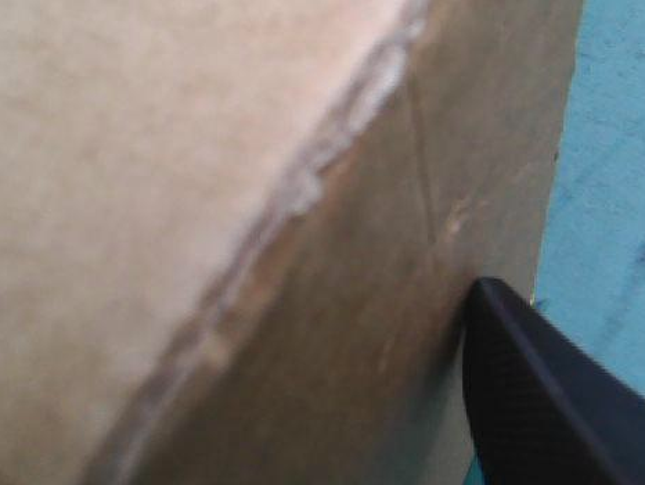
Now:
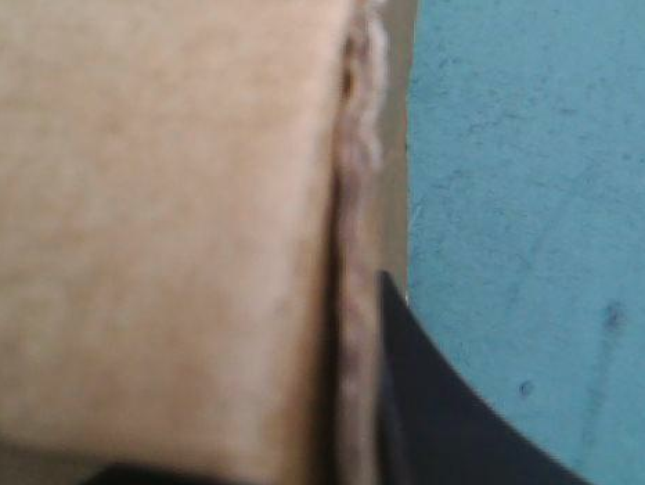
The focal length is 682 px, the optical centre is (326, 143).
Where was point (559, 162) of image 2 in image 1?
[623, 103]
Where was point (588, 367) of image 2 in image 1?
[611, 296]
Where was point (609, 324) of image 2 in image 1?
[642, 261]
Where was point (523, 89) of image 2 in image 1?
[600, 30]
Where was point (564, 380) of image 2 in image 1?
[582, 304]
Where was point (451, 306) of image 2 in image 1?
hidden
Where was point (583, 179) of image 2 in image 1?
[644, 122]
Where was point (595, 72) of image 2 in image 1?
out of view
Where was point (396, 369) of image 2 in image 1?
on the gripper
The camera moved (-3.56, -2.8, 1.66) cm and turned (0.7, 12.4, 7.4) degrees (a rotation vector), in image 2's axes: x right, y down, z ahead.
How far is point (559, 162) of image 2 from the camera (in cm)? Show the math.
In image 1: (623, 103)
Lens distortion: small
With the camera's turn undone = (623, 103) rotated by (-0.7, -12.4, -7.4) degrees = (454, 87)
Parallax in x = 454 − 559 = -105 px
Pixels from centre = 454 − 326 = 128 px
Depth = (focal length × move right − pixels from centre × move ahead) ÷ parallax = (682 × (-3.56) − 128 × 1.66) ÷ (-105) = (-2427.92 − 212.48) ÷ (-105) = -2640.4 ÷ (-105) = 25.1 cm
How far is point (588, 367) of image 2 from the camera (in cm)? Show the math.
In image 1: (611, 296)
Lens distortion: small
With the camera's turn undone = (611, 296) rotated by (-0.7, -12.4, -7.4) degrees = (467, 268)
Parallax in x = 467 − 588 = -121 px
Pixels from centre = 467 − 326 = 141 px
Depth = (focal length × move right − pixels from centre × move ahead) ÷ parallax = (682 × (-3.56) − 141 × 1.66) ÷ (-121) = (-2427.92 − 234.06) ÷ (-121) = -2661.98 ÷ (-121) = 22.0 cm
